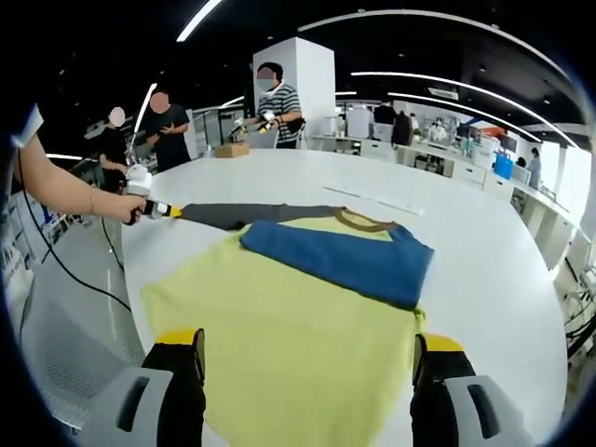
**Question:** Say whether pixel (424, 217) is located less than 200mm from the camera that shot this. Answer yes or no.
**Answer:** no

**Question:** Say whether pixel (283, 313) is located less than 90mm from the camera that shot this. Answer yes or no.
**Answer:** no

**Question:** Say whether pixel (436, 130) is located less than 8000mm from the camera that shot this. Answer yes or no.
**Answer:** yes

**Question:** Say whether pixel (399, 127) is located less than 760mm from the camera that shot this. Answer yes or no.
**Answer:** no

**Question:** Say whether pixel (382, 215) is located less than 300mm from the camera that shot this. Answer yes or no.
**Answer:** no

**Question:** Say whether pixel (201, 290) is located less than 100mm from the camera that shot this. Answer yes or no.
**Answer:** no

